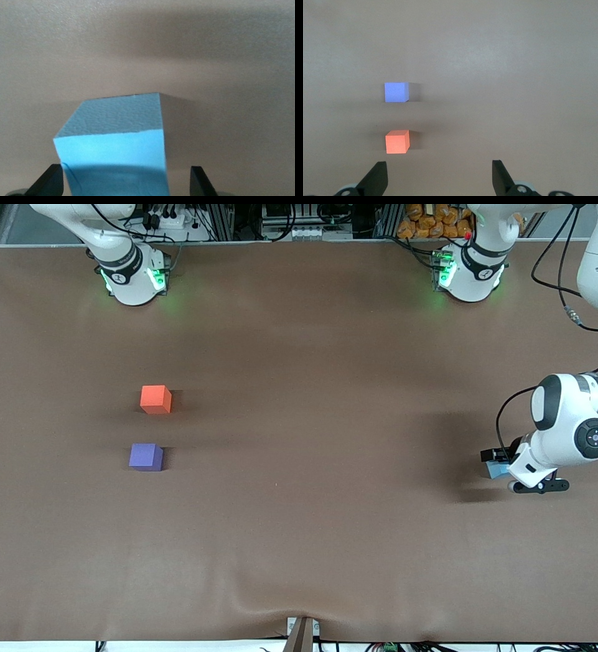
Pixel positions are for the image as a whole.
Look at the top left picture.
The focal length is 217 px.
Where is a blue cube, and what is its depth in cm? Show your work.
Location: (117, 158)
Opposite edges: (62, 166), (164, 154)
Span in pixels = sqrt((164 - 62)^2 + (166 - 154)^2) = 103 px
Real span ≈ 5.3 cm
Depth = focal length * real span / span in pixels = 217 * 5.3 / 103 = 11.2 cm
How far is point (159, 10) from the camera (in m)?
0.135
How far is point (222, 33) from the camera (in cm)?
13.8
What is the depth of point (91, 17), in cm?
13.8
